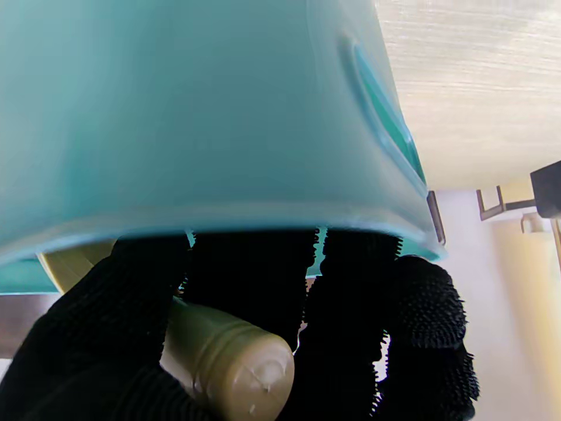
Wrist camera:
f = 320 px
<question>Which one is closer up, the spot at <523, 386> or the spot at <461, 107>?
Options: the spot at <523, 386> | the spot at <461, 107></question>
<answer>the spot at <461, 107></answer>
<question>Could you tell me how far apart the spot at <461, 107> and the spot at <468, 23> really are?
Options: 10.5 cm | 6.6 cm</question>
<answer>10.5 cm</answer>
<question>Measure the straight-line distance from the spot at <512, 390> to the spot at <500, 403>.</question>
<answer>2.3 cm</answer>
